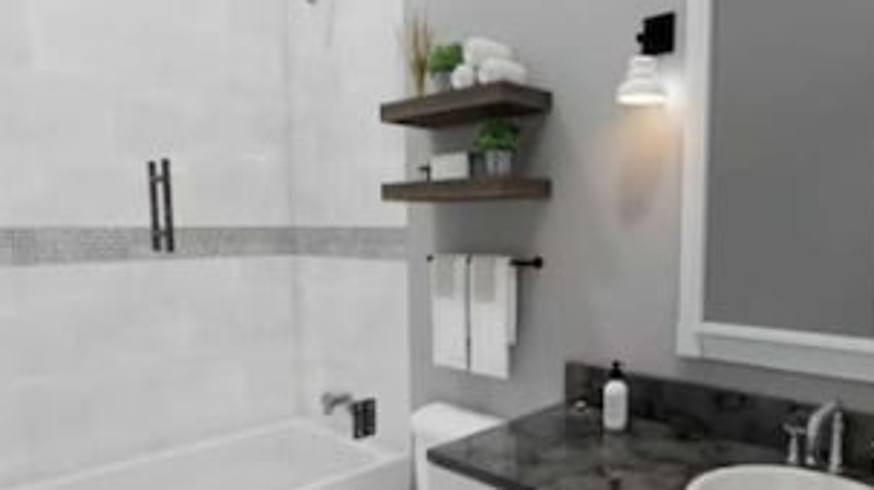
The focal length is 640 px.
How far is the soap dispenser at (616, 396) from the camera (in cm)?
160.0
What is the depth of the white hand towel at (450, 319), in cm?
205.5
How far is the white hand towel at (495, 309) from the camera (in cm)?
193.9
